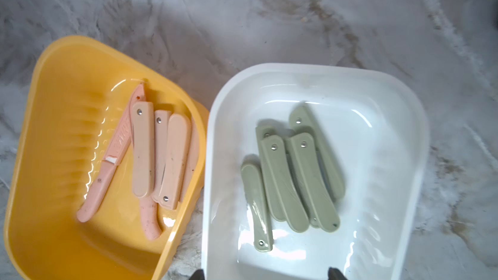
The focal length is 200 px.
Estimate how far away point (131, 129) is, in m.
0.225
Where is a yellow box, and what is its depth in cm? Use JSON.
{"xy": [62, 251], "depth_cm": 24.2}
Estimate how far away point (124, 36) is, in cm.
22.3
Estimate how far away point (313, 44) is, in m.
0.200
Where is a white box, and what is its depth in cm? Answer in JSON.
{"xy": [388, 142], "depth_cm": 19.6}
